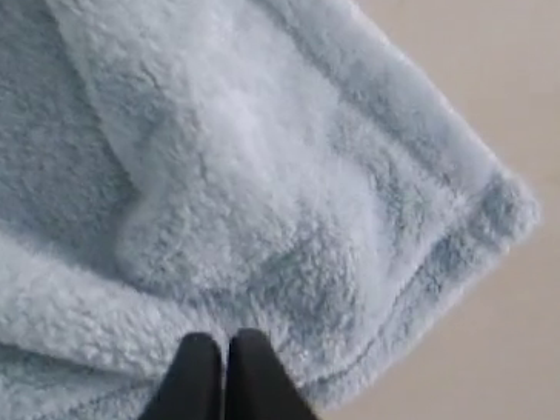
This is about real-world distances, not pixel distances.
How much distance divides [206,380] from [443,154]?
0.505ft

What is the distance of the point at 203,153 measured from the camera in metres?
0.214

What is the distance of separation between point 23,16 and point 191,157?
5.8 cm

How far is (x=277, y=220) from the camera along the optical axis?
0.224 meters

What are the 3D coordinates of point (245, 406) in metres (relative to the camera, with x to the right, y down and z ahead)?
(-0.004, 0.024, 0.093)

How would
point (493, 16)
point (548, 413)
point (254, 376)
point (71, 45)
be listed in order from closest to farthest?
1. point (254, 376)
2. point (71, 45)
3. point (493, 16)
4. point (548, 413)

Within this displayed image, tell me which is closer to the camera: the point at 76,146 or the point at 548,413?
the point at 76,146

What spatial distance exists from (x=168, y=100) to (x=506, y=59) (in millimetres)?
104

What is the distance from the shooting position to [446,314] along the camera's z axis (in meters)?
0.247

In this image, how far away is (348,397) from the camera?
24.3 cm

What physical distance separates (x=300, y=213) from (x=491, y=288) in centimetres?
7.0

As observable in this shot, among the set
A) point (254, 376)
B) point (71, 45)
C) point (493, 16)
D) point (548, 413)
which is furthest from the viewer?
point (548, 413)

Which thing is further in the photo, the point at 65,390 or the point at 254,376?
the point at 65,390

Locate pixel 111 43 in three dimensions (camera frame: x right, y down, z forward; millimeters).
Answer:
(-45, -45, 200)

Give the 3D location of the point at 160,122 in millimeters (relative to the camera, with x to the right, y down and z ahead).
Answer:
(-33, -24, 208)

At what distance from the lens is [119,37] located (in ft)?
0.657

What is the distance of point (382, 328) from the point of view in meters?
0.241

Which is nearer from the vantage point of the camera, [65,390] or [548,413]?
[65,390]

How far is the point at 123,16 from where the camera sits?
19.9 centimetres

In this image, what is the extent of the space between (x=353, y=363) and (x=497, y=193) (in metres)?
0.070

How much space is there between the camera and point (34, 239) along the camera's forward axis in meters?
0.205

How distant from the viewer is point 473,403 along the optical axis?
0.258 m

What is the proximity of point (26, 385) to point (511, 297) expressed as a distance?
0.152m
